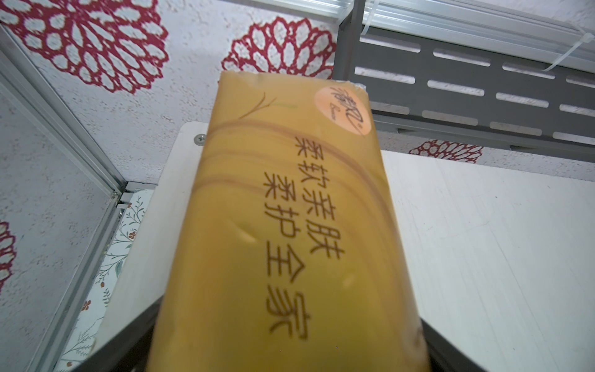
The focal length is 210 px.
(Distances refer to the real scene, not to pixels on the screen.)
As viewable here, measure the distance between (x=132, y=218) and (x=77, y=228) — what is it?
0.104 m

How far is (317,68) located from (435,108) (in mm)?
157

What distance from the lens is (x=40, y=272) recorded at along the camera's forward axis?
14.67 inches

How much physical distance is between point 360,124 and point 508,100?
29.7 cm

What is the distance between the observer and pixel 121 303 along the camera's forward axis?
0.111m

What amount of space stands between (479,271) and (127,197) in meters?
0.634

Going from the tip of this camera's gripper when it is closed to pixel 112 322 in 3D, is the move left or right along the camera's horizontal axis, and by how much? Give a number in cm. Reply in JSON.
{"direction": "left", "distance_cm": 8.7}

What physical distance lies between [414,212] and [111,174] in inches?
24.00

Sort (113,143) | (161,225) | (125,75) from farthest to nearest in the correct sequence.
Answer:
(113,143) → (125,75) → (161,225)

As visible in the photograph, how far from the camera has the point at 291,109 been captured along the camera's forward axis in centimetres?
9.0

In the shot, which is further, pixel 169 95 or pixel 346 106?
pixel 169 95

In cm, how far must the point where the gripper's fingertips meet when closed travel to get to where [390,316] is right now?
5.1

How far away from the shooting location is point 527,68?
249 millimetres

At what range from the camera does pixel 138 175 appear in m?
0.513

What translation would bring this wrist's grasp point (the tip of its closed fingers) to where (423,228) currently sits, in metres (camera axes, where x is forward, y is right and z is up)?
(0.065, 0.108, 0.018)

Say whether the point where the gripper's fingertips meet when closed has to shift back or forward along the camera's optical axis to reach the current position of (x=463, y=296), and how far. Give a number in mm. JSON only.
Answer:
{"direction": "forward", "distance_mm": 43}

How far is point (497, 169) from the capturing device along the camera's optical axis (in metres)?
0.204

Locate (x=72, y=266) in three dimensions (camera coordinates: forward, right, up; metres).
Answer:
(0.435, -0.441, -0.162)

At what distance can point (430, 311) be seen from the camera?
13.0 centimetres

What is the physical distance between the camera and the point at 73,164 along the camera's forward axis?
0.419 metres

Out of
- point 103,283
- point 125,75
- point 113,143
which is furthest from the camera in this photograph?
point 113,143

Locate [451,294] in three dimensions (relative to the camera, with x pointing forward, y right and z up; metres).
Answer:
(0.137, 0.111, -0.069)

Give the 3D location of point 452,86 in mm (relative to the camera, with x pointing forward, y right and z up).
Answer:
(242, 197, 106)

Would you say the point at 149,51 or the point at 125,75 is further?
the point at 125,75

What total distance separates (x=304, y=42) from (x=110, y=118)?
1.197 feet

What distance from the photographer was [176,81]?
321 millimetres

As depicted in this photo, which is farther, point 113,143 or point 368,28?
point 113,143
